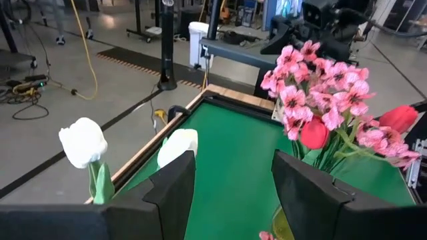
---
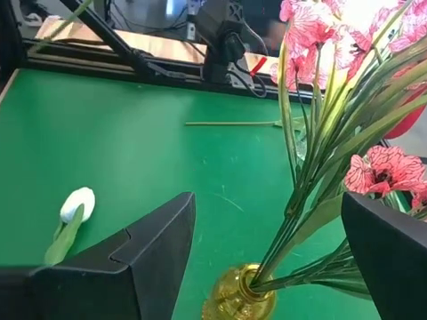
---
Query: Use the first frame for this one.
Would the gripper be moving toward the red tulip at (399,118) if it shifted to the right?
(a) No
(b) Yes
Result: (b) Yes
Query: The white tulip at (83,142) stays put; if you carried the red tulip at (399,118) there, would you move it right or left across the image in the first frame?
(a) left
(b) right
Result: (a) left
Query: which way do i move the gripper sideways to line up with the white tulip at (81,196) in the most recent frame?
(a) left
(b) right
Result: (a) left
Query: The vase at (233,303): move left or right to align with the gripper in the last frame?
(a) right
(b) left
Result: (a) right
